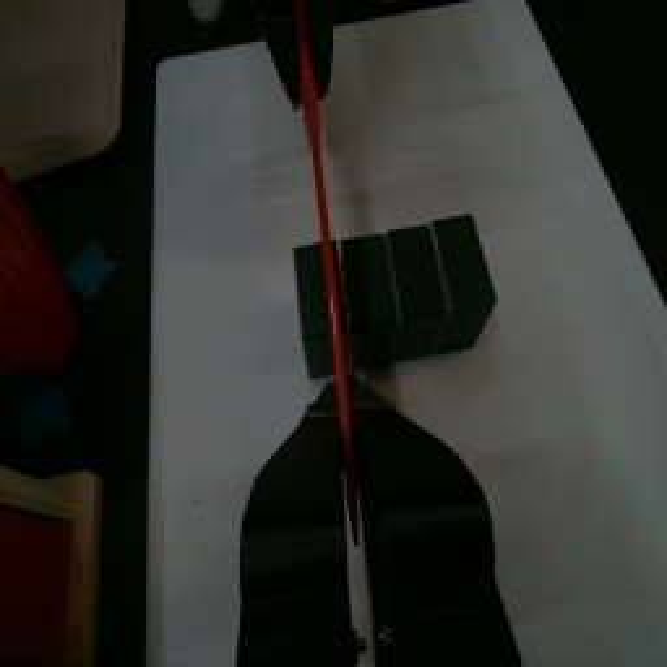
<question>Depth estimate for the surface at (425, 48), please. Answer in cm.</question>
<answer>26 cm</answer>
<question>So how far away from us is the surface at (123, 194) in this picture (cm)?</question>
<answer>24 cm</answer>
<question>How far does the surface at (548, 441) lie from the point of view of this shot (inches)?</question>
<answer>7 in</answer>
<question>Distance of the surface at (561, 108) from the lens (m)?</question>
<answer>0.24 m</answer>
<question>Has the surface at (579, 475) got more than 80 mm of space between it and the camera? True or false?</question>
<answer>True</answer>
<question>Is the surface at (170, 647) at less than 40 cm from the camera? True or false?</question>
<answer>True</answer>
